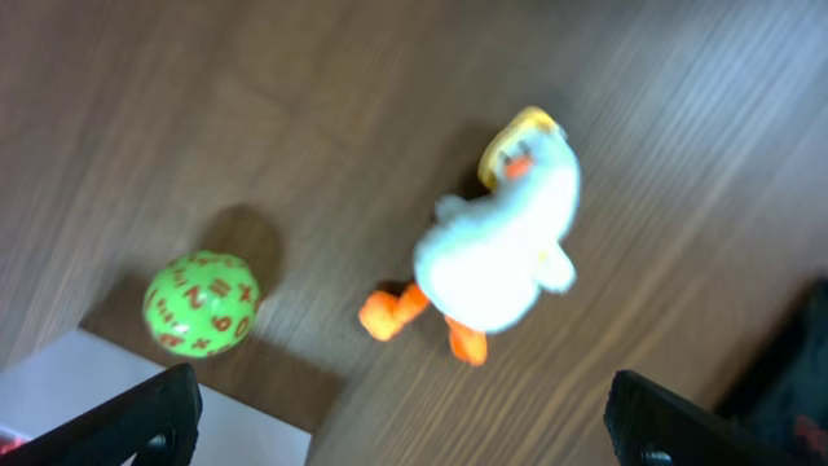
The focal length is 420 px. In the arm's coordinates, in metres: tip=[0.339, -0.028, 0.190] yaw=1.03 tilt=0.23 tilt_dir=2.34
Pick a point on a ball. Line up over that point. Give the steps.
Ball: pixel (202, 291)
Where the gripper would land: (394, 220)
Error right in the picture ≈ -0.111 m
Error up in the picture ≈ -0.031 m
Picture right, in the arm's axes = (cos(yaw), sin(yaw)) = (cos(1.03), sin(1.03)) = (0.515, 0.857)
Picture up, in the arm's axes = (-sin(yaw), cos(yaw)) = (-0.857, 0.515)
Move = error right × picture right + error up × picture up = -0.111 × (0.515, 0.857) + (-0.031) × (-0.857, 0.515) = (-0.031, -0.111) m
Goal = tip + move = (0.339, -0.028) + (-0.031, -0.111) = (0.308, -0.139) m
Distance to move = √((-0.031)² + (-0.111)²) = 0.115 m
Lined up to begin with (within 0.02 m)? 0.115 ≥ 0.02, so no
